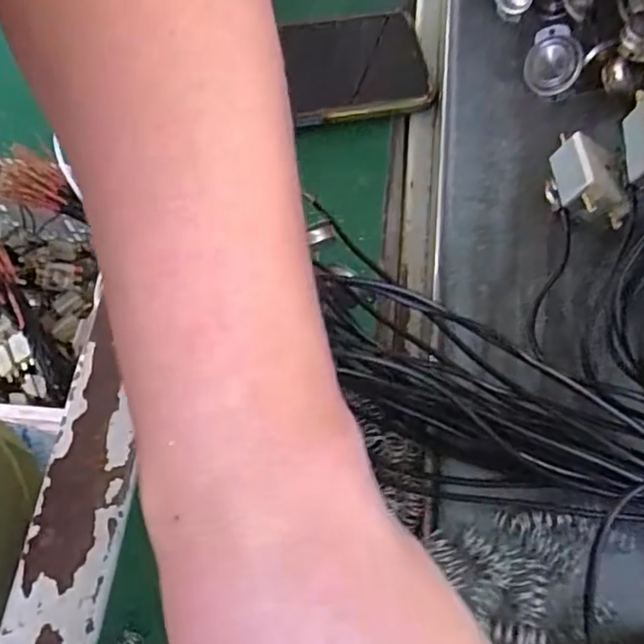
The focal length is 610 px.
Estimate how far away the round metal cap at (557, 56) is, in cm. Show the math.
Opposite edges: (552, 24), (552, 97)
Real size ≈ 3.8 cm
Size in pixels = 97 - 24 = 73 px
Depth = focal length * real size / size in pixels = 610 * 3.8 / 73 = 31.8 cm
